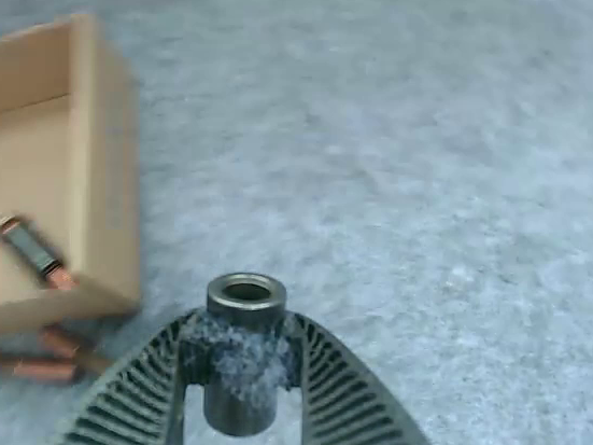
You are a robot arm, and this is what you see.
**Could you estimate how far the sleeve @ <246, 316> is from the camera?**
The sleeve @ <246, 316> sits about 10.5 cm away.

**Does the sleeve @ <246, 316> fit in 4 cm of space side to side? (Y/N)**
Y

